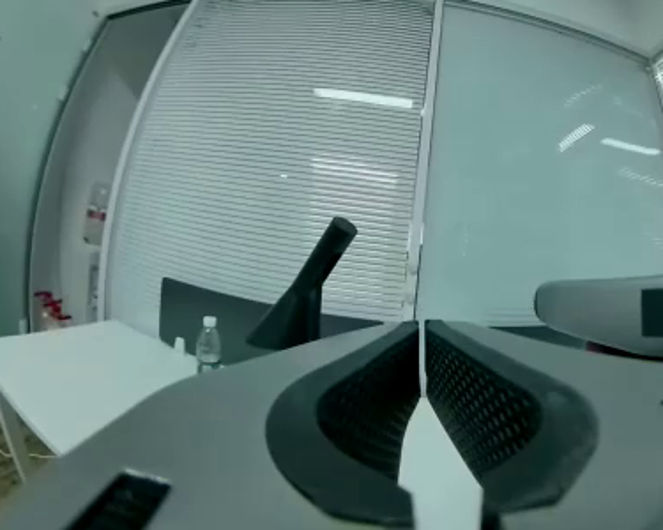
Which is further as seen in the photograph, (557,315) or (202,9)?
(202,9)

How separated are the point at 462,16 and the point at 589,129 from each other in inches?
29.50

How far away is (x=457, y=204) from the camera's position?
0.78 metres

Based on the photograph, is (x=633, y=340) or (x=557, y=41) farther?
(x=557, y=41)

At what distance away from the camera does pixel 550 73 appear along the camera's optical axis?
2.101 ft

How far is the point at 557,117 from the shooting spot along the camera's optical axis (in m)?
0.66

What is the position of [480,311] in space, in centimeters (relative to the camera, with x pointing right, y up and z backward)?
(46.5, -17.4, -79.1)

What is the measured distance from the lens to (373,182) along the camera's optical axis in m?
0.84

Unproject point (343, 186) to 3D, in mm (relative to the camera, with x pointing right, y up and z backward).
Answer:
(34, 256, -863)

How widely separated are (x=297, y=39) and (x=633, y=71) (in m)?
1.66

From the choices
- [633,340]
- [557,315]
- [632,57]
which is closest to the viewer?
[633,340]

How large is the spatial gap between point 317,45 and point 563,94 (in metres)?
1.05

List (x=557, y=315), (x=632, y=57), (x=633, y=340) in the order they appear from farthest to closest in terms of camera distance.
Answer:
1. (x=632, y=57)
2. (x=557, y=315)
3. (x=633, y=340)

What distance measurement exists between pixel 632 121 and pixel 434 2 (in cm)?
108.0

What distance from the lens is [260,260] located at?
0.94 m

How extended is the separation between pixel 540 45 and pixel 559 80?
198mm

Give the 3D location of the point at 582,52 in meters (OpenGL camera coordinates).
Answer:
(1.079, 0.922, -0.578)

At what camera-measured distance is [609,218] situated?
64.6 cm

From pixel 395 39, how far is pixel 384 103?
0.31 meters

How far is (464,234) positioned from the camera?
2.579ft

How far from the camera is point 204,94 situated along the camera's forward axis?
0.96m

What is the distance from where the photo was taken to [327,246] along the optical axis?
42.7 centimetres

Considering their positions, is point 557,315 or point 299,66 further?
point 299,66
